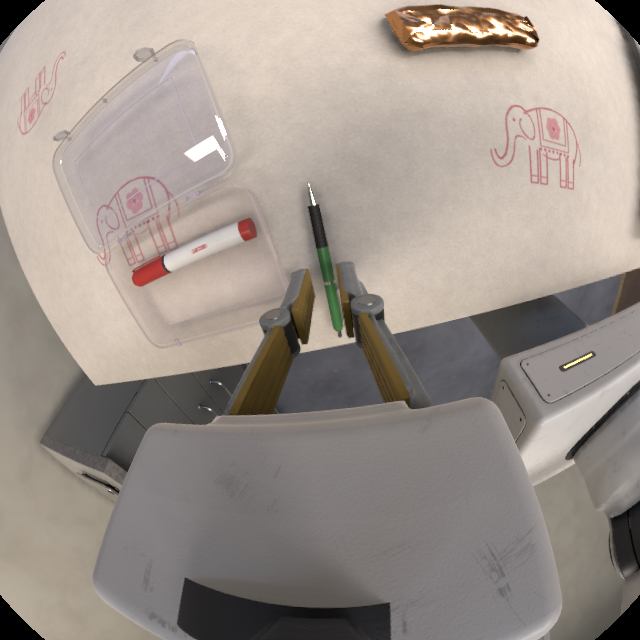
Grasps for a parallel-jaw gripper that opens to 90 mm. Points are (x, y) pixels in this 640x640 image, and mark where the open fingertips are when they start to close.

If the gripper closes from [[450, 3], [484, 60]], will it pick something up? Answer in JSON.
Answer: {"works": true}

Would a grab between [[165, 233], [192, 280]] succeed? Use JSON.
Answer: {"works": true}

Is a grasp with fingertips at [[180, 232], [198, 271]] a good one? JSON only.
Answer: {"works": true}

